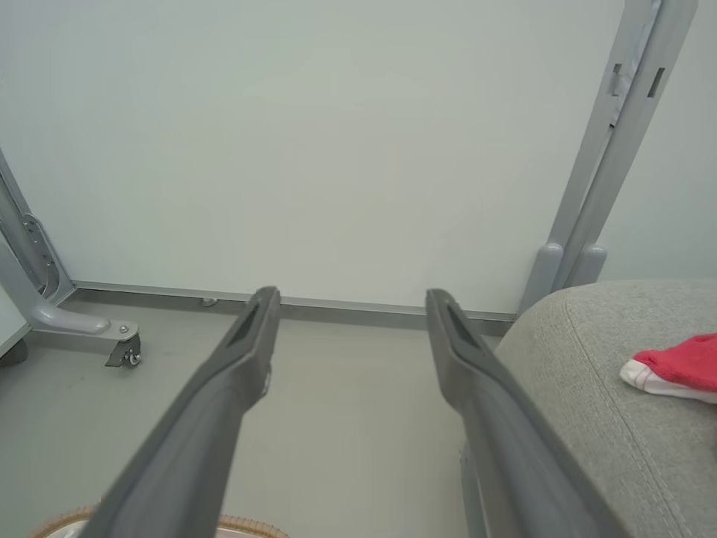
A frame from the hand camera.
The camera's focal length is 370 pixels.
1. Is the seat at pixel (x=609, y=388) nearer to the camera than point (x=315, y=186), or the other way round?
The seat at pixel (x=609, y=388)
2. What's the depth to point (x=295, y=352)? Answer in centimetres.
72 cm
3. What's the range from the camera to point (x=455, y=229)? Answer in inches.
24 in
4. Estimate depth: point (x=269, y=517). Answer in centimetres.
48 cm
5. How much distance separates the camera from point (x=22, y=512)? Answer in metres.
0.47 m
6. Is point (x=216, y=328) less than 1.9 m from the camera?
Yep
